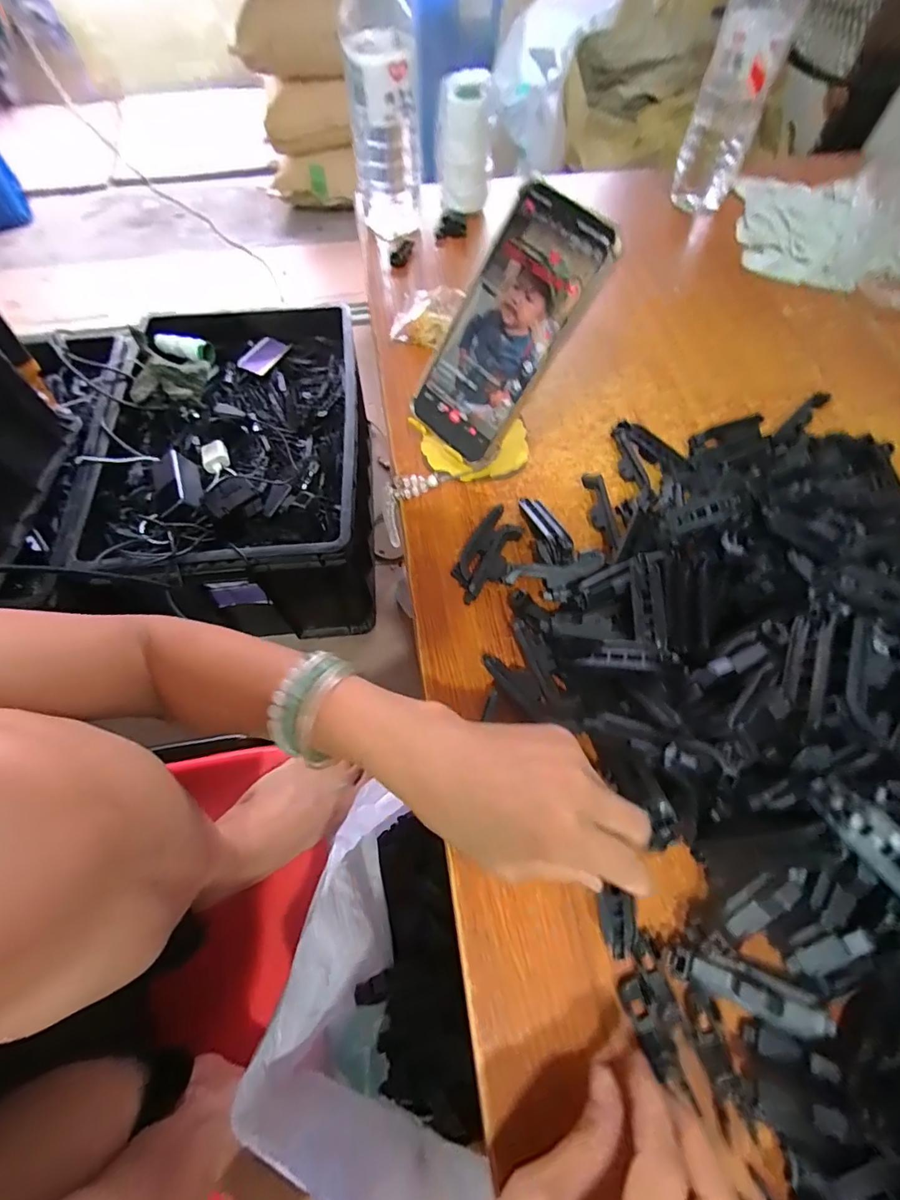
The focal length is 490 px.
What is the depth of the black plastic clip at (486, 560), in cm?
36.8
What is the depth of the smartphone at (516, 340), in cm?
34.5
